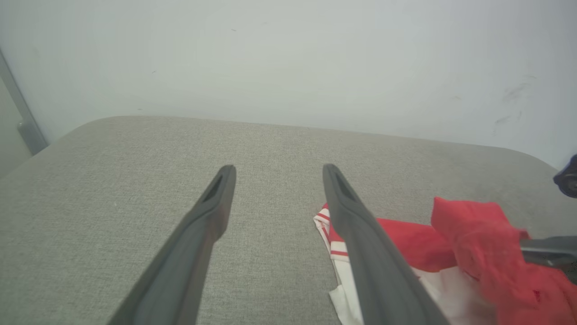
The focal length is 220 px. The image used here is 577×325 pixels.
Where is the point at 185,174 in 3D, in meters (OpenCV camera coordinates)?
(-0.144, 0.028, 0.311)

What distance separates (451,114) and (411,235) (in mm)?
581

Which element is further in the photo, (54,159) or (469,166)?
(469,166)

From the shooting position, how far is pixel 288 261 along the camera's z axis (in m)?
0.22

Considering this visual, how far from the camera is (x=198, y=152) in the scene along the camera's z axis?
35.8 cm

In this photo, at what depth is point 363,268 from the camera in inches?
2.49

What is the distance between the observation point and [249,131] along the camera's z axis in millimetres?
454

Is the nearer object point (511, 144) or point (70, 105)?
point (70, 105)

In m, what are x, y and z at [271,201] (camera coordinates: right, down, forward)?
(-0.020, 0.061, 0.287)

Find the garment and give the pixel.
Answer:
[473,244]

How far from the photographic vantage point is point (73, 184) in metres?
0.28

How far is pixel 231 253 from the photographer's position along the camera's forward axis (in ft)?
0.74

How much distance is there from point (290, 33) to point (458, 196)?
1.592ft

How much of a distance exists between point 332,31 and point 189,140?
0.42 meters

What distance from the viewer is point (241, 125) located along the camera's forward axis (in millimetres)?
479

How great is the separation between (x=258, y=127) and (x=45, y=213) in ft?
1.13

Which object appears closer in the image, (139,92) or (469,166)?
(469,166)

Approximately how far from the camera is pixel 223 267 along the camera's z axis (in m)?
0.21
